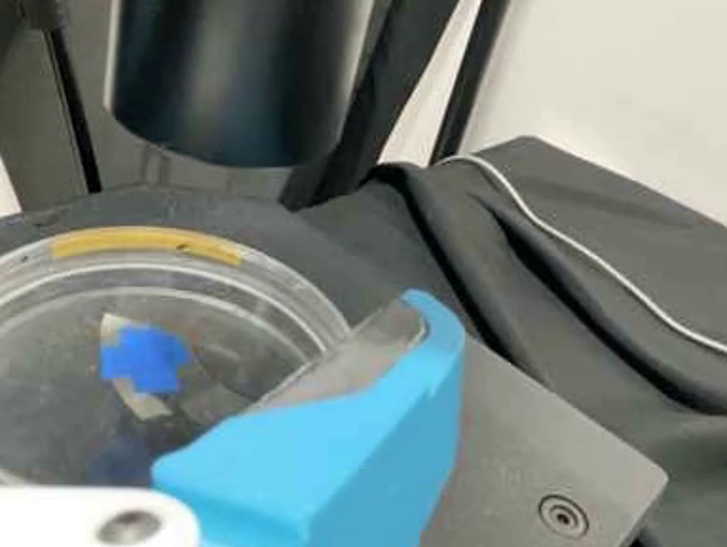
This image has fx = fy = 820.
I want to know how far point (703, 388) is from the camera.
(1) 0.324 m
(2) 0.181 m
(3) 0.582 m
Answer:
(3)
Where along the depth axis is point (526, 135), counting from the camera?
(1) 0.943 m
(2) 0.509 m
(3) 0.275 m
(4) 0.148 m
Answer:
(1)
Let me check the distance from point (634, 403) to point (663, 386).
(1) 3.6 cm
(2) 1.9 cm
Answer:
(1)
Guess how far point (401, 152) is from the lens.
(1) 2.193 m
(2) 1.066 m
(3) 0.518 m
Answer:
(2)
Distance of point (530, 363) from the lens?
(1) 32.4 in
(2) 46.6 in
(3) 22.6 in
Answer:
(3)
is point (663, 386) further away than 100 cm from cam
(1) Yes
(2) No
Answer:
(2)
